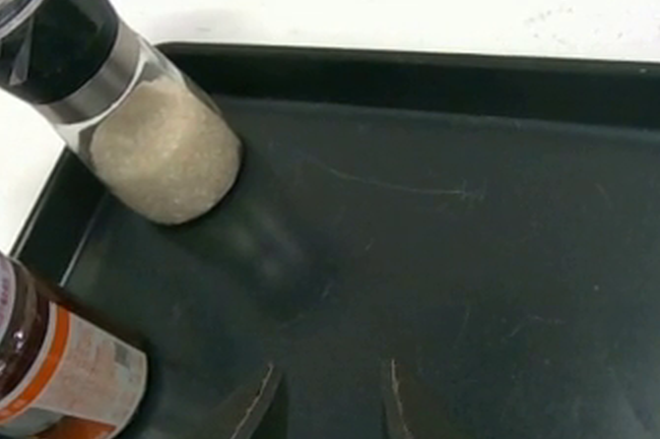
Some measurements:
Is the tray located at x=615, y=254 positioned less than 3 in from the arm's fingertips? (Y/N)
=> N.
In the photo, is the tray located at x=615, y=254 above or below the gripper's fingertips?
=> Above.
